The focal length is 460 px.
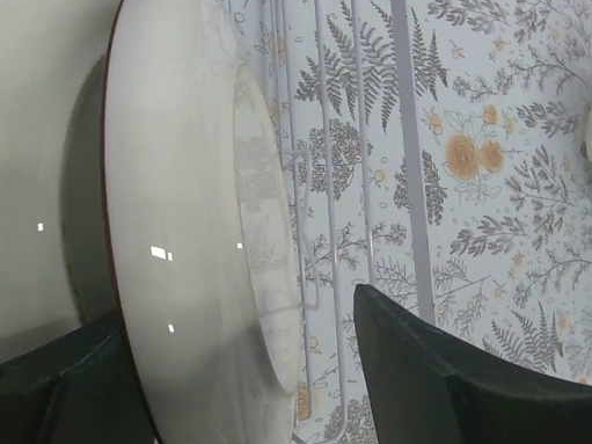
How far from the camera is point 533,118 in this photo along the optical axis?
461 mm

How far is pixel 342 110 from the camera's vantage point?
1.111 feet

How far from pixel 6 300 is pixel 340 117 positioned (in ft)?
0.90

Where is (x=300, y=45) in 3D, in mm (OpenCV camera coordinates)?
(3, -123, 323)

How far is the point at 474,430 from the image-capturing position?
0.216 ft

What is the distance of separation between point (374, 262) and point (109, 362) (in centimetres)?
27.8

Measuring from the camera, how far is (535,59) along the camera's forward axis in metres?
0.47

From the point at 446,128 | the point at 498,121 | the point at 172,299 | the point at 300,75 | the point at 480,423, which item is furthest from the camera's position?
the point at 498,121

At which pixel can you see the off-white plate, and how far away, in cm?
(196, 247), 9.9 cm

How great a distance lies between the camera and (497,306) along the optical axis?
42.0 centimetres

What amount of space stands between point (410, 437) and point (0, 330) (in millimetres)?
92

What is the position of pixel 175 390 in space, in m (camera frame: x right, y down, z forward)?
(-0.027, 0.037, 0.098)

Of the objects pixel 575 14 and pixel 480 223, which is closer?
pixel 480 223

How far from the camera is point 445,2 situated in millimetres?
403

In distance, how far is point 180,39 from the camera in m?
0.11

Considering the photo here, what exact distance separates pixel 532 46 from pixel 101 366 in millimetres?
510

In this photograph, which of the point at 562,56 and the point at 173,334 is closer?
the point at 173,334

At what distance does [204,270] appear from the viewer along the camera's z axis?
10.0 centimetres
